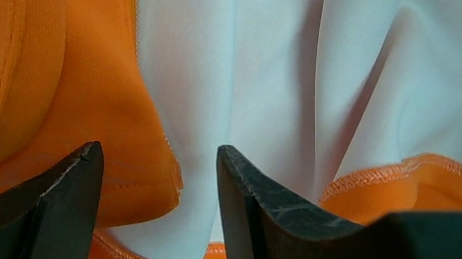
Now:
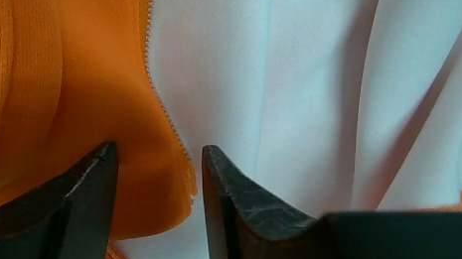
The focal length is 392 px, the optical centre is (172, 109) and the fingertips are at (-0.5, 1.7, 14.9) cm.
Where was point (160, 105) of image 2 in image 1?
[148, 95]
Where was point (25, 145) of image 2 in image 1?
[28, 121]
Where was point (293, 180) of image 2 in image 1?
[263, 160]
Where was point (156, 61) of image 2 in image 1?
[142, 54]
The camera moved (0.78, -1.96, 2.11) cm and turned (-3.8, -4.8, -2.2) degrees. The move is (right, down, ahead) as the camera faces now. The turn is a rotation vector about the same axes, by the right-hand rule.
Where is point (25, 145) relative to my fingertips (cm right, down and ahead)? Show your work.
In image 1: (28, 121)
Lens distortion: small
Without the rotation = (28, 121) rotated by (3.8, 4.8, 2.2) degrees = (64, 90)
Disparity in y = 90 - 145 = -55 px
Pixels from centre = 90 - 109 = -19 px
Depth = (focal length * move down - pixels from centre * move ahead) / disparity = (392 * (-1.96) - (-19) * 2.11) / (-55) = (-768.32 - (-40.09)) / (-55) = -728.23 / (-55) = 13.2 cm
Right of the camera = (x - centre x) * depth / focal length = (25 - 172) * 13.2 / 392 = -4.9 cm
Down from the camera = (y - centre y) * depth / focal length = (145 - 109) * 13.2 / 392 = 1.2 cm
Offset = (right, down, depth) - fingertips = (-4.9, 1.2, 13.2) - (-0.5, 1.7, 14.9) = (-4.4, -0.5, -1.7) cm
Between the fingers? maybe
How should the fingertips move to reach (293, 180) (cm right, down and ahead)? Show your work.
In image 1: (263, 160)
Lens distortion: small
Without the rotation = (263, 160) rotated by (3.8, 4.8, 2.2) degrees = (296, 139)
Disparity in y = 139 - 180 = -41 px
Pixels from centre = 139 - 109 = 30 px
Depth = (focal length * move down - pixels from centre * move ahead) / disparity = (392 * (-1.96) - 30 * 2.11) / (-41) = (-768.32 - 63.3) / (-41) = -831.62 / (-41) = 20.3 cm
Right of the camera = (x - centre x) * depth / focal length = (293 - 172) * 20.3 / 392 = 6.3 cm
Down from the camera = (y - centre y) * depth / focal length = (180 - 109) * 20.3 / 392 = 3.7 cm
Offset = (right, down, depth) - fingertips = (6.3, 3.7, 20.3) - (-0.5, 1.7, 14.9) = (6.8, 2.0, 5.4) cm
Between the fingers? no
